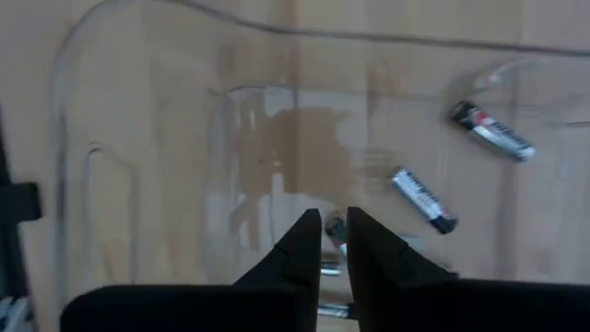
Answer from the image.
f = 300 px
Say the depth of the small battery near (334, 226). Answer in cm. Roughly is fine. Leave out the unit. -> 19
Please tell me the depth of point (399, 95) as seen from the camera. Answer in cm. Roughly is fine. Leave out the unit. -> 18
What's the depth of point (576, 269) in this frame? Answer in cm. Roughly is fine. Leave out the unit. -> 19
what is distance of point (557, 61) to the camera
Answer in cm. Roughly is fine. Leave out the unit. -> 18
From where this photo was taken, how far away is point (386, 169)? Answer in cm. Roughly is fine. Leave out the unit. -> 19
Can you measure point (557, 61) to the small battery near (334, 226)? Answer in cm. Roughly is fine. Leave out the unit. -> 17
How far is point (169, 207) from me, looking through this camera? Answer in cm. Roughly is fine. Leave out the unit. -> 20
